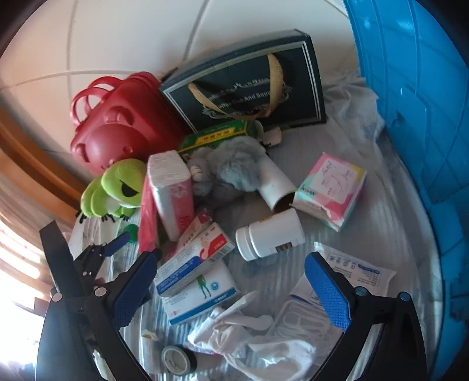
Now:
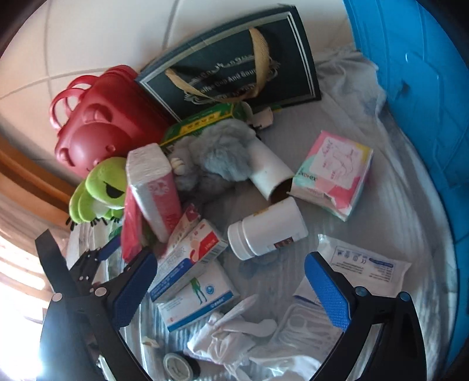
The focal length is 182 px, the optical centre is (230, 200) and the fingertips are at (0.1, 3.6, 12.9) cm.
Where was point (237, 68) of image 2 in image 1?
[253, 89]
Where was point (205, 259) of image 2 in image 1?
[213, 257]
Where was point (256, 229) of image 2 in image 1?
[261, 233]
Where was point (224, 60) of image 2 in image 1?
[242, 81]
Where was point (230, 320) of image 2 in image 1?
[231, 314]
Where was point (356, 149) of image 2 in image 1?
[352, 170]
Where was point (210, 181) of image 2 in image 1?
[224, 190]
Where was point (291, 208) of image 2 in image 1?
[292, 218]
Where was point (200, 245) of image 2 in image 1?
[210, 245]
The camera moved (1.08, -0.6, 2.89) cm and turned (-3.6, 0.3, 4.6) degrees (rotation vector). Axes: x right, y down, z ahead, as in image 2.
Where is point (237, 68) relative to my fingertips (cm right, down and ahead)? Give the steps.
In image 1: (253, 89)
Lens distortion: too large to triangulate
Depth by eye ≈ 21.2 cm
Right of the camera ≈ 0.9 cm
Down from the camera ≈ -19.0 cm
Offset = (right, down, depth) − fingertips = (0.9, -19.0, 21.2) − (0.1, 3.6, 12.9) = (0.8, -22.6, 8.3) cm
Between the fingers? no
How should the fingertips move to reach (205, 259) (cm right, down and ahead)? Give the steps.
In image 1: (213, 257)
Lens distortion: small
Without the rotation = (213, 257) rotated by (3.6, -0.3, -4.6) degrees = (216, 246)
Shift in y = 246 − 259 = -13 px
Pixels from centre = 246 − 200 = 46 px
Depth = (focal length × move down − pixels from centre × move ahead) / shift = (182 × (-0.6) − 46 × 2.89) / (-13) = (-109.2 − 132.94) / (-13) = -242.14 / (-13) = 18.6 cm
Right of the camera ≈ -2.7 cm
Down from the camera ≈ 6.3 cm
Offset = (right, down, depth) − fingertips = (-2.7, 6.3, 18.6) − (0.1, 3.6, 12.9) = (-2.8, 2.7, 5.7) cm
Between the fingers? no
